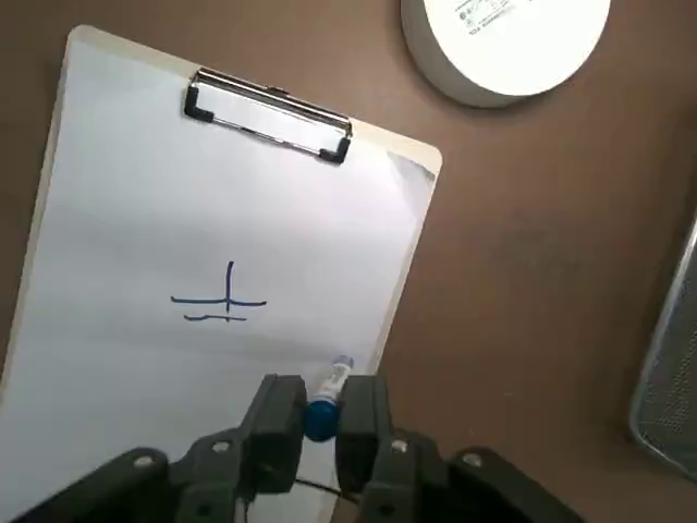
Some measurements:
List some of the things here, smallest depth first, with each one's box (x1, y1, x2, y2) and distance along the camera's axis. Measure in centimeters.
white cylindrical container: [402, 0, 611, 107], 23.4 cm
white paper sheet: [0, 41, 433, 521], 25.2 cm
clipboard: [0, 26, 442, 419], 25.3 cm

